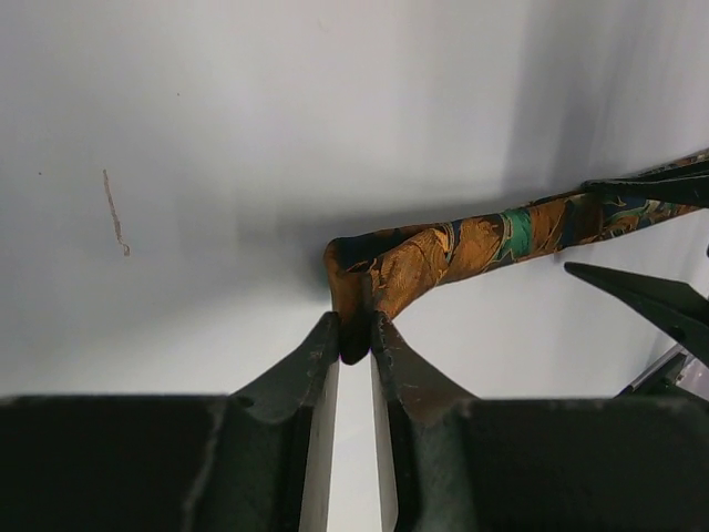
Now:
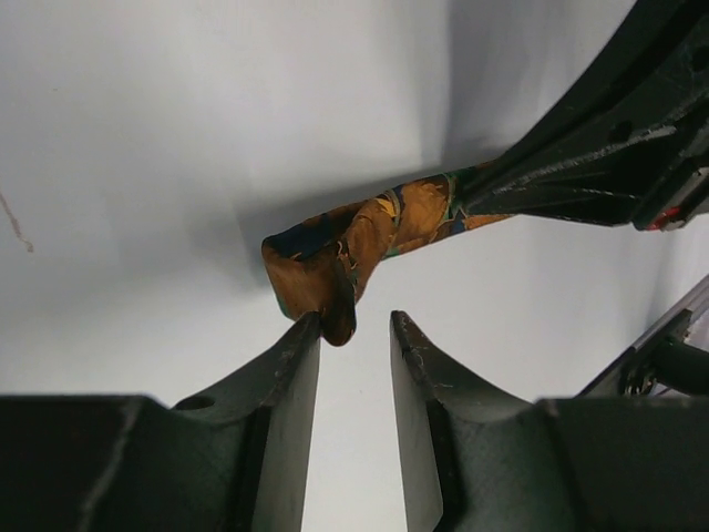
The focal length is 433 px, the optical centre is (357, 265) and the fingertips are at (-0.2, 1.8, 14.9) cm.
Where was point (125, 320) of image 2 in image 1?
[201, 328]
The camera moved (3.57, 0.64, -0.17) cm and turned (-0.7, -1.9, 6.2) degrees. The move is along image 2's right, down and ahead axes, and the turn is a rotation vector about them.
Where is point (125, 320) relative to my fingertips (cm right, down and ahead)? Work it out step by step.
Same point in image 1: (201, 328)
Lens distortion: small
Without the rotation = (201, 328) rotated by (0.7, 1.9, -6.2) degrees = (225, 337)
Disparity in x = 225 - 125 = 100 px
Pixels from centre = 225 - 357 = -132 px
Depth = (focal length · move right - pixels from centre · move ahead) / disparity = (433 · 3.57 - (-132) · (-0.17)) / 100 = (1545.81 - 22.44) / 100 = 1523.37 / 100 = 15.2 cm
Right of the camera = (x - centre x) · depth / focal length = (125 - 357) · 15.2 / 433 = -8.1 cm
Down from the camera = (y - centre y) · depth / focal length = (320 - 265) · 15.2 / 433 = 1.9 cm
From the fingertips = (right, down, depth) - fingertips = (-8.1, 1.9, 15.2) - (-0.2, 1.8, 14.9) = (-7.9, 0.1, 0.3) cm
Would the fingertips close on that exact spot? no
